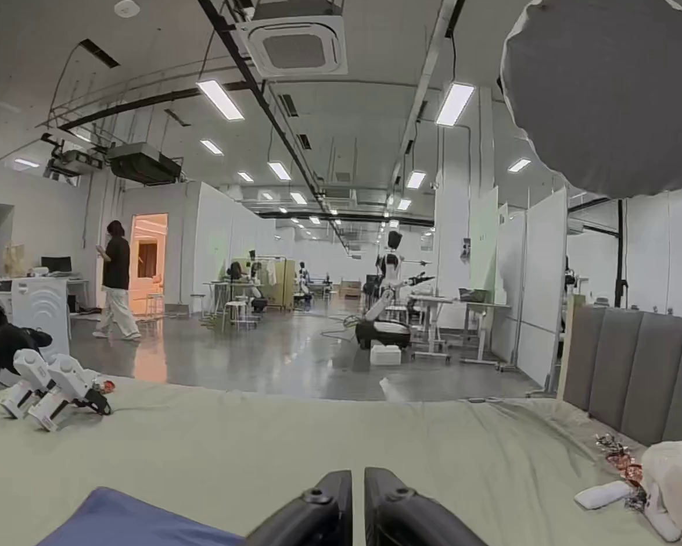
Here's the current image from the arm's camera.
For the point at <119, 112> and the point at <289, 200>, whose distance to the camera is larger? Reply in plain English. Of the pair the point at <119, 112> and the point at <289, 200>, the one farther out is the point at <289, 200>.
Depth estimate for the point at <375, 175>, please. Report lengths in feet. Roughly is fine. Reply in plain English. Along the camera's viewing axis, the point at <375, 175> is 27 feet out.
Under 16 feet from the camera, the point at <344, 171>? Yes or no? no
